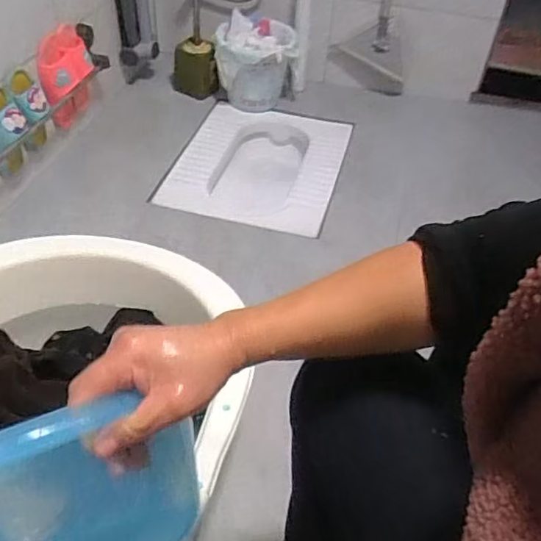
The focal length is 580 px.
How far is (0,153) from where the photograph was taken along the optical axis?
3.936 feet

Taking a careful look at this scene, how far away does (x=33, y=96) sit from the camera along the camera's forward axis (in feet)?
4.145

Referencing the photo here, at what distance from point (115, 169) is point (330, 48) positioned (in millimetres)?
791

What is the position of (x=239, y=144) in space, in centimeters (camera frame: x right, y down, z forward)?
(-9.0, -37.4, 171.9)

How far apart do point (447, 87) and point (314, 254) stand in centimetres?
87.3

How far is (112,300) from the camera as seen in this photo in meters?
1.008

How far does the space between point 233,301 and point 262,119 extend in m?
1.002

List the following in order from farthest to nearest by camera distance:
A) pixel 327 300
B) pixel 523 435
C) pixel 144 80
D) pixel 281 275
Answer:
1. pixel 144 80
2. pixel 281 275
3. pixel 327 300
4. pixel 523 435

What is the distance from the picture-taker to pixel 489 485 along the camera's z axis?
0.269 meters

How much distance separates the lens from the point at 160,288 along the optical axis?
1.027 metres

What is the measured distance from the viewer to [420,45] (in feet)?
5.790

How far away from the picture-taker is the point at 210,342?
417 mm

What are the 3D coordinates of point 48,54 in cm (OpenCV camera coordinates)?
(-51.4, -49.9, 134.0)

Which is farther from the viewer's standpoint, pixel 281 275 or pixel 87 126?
pixel 87 126

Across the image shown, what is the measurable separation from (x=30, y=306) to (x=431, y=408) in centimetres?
72.2

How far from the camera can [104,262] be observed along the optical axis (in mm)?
979

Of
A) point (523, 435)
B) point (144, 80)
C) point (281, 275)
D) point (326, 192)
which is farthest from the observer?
point (144, 80)

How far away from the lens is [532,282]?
0.237 m

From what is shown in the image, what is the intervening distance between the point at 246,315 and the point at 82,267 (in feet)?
1.990

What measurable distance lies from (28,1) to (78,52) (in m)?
0.165

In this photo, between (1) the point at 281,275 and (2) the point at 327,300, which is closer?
(2) the point at 327,300

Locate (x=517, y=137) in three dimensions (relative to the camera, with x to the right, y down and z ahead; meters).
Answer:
(0.695, -0.373, 1.628)

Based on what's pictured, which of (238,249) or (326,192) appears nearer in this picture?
(238,249)
